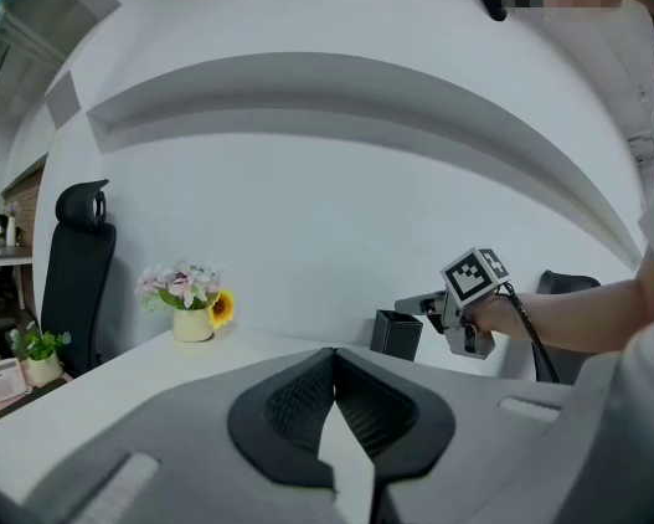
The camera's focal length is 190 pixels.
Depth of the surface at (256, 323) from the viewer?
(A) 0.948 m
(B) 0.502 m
B

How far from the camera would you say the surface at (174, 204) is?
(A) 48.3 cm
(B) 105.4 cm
A

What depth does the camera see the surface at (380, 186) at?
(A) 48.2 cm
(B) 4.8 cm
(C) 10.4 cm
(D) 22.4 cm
A

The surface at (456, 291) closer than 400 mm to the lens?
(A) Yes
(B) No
A

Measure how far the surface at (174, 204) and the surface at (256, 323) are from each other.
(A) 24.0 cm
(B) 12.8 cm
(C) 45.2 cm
C

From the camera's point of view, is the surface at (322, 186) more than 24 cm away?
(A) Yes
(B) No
A

